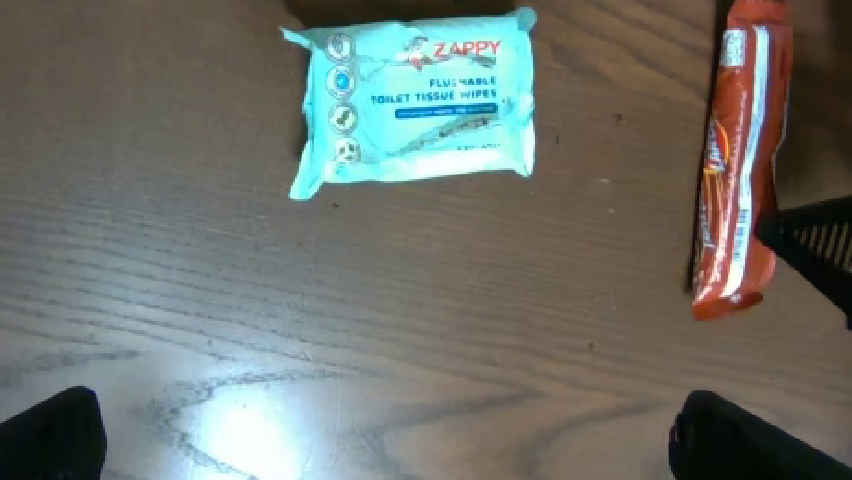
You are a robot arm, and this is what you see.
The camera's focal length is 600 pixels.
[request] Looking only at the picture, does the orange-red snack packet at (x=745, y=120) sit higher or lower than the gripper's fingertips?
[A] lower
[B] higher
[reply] B
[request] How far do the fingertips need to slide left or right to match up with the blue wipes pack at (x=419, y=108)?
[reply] 1.7 centimeters to the right
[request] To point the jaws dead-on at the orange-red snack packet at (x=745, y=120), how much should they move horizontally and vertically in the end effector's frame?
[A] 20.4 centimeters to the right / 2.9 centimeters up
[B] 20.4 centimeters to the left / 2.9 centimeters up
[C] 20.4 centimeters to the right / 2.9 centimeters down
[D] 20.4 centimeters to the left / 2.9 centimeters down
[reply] C
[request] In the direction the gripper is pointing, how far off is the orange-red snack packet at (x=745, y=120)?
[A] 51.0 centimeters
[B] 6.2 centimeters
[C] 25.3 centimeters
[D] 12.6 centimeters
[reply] C
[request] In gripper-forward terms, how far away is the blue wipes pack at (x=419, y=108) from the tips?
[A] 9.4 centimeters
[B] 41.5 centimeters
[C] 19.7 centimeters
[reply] C
